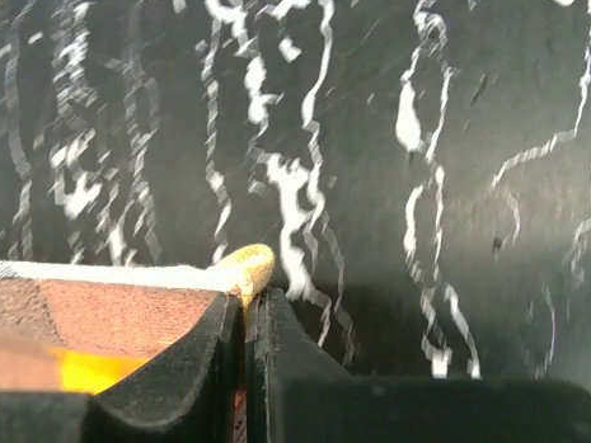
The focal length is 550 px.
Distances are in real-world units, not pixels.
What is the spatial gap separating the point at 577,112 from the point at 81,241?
0.241 m

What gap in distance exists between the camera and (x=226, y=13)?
0.262 metres

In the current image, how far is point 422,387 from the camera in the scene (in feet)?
0.111

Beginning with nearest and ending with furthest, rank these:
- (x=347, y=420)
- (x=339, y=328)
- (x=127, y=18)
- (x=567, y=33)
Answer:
(x=347, y=420)
(x=567, y=33)
(x=339, y=328)
(x=127, y=18)

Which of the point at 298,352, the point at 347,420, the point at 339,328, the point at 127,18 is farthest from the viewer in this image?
the point at 127,18

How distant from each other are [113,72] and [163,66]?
0.108ft

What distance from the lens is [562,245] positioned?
0.198 m

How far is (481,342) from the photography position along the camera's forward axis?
208 mm

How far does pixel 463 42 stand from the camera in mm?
216

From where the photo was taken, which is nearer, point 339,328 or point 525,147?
point 525,147

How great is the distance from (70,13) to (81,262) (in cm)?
13.9

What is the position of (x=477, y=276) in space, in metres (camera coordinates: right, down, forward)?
(0.068, 0.021, 0.209)

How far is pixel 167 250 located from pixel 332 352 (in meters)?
0.096

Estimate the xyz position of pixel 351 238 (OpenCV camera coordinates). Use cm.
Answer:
(2.3, 0.7, 23.1)

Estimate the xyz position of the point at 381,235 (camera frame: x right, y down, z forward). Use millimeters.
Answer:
(35, 6, 225)

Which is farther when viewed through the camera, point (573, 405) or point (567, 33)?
point (567, 33)

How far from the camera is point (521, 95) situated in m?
0.206

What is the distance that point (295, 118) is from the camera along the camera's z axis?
9.60 inches

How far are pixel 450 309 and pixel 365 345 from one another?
3.8 cm

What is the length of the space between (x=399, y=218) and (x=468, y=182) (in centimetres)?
3.0

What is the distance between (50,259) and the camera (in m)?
0.304

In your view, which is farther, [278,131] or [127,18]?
[127,18]

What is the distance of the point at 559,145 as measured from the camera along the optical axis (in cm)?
20.0
